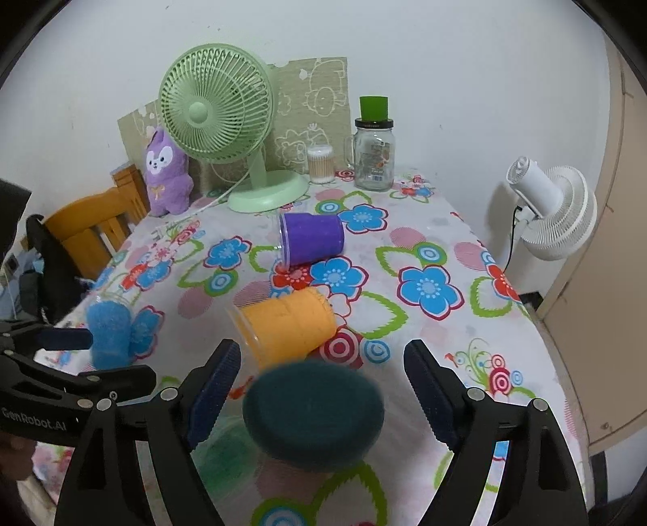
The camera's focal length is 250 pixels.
Q: Is the orange cup at (289, 328) or is the green fan the farther one from the camera?
A: The green fan.
Q: What's the grasp width for the cotton swab box? Measure in cm. A rough figure will do.
A: 6 cm.
Q: The purple plush is how far from the camera? Measure in cm. A rough figure will do.
A: 45 cm.
